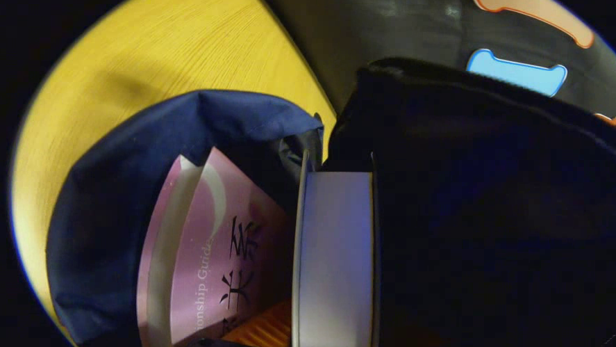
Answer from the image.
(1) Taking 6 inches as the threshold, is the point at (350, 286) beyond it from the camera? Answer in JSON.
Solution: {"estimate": false}
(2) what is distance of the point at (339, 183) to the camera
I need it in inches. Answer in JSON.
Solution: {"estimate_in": 3.9}
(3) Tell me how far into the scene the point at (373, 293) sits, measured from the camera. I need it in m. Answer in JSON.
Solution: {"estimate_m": 0.072}
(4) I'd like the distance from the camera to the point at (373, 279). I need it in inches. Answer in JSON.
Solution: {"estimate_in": 3.0}
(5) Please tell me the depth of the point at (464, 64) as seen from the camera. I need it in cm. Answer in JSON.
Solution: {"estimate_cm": 24.7}
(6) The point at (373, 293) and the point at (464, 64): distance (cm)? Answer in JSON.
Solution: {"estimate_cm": 37.7}
